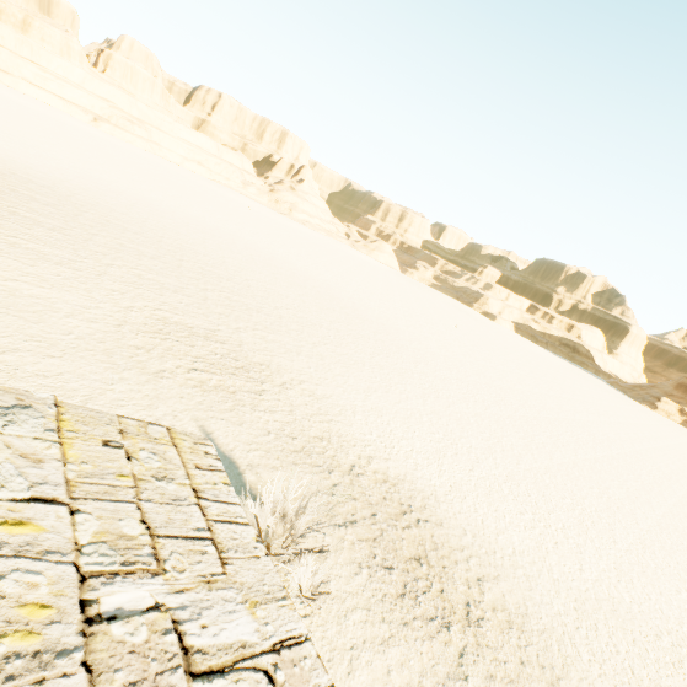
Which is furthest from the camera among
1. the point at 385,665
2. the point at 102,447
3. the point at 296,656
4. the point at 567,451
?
the point at 567,451

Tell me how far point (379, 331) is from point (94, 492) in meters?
24.4

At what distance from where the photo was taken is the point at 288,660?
5.04 ft

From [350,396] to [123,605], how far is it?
12.4 meters

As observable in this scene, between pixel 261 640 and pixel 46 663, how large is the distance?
0.77 m

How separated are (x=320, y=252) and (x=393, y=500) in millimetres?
50143

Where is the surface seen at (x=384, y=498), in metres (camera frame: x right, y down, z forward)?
(0.93, 3.60, 8.97)

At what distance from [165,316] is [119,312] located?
56.6 inches

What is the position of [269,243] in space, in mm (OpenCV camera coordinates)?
(-7454, -9931, 39891)

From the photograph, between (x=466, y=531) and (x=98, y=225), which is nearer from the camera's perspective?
(x=466, y=531)

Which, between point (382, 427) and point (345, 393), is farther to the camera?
point (345, 393)

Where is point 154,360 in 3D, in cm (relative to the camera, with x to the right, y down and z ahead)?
(-478, 45, 981)

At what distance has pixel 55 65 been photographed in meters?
70.7

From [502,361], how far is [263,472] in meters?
36.5

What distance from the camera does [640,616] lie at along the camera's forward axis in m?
9.43

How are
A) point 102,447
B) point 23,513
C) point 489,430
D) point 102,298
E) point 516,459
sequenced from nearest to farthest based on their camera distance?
point 23,513
point 102,447
point 102,298
point 516,459
point 489,430

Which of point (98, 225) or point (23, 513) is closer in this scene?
point (23, 513)

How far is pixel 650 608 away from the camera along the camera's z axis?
9.96 meters

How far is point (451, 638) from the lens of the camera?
626 cm

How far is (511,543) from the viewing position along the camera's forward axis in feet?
31.9

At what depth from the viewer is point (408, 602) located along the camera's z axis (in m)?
6.52

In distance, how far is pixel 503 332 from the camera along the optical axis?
254 feet

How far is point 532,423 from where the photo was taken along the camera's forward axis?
2224cm
